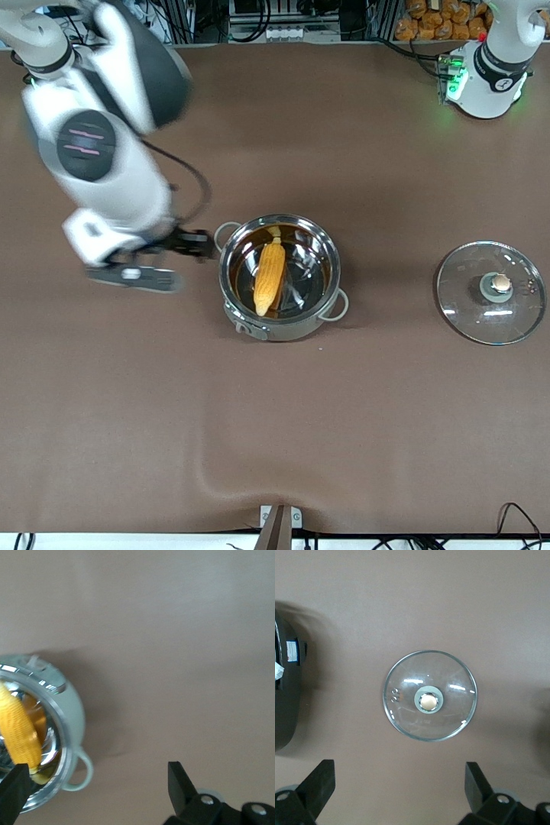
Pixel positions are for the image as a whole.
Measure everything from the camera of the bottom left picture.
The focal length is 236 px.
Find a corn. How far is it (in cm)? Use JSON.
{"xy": [13, 728], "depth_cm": 33.3}
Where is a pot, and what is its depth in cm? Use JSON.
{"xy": [71, 710], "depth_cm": 36.3}
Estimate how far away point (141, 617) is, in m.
0.420
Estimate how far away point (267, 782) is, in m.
0.485
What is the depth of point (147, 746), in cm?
47.4
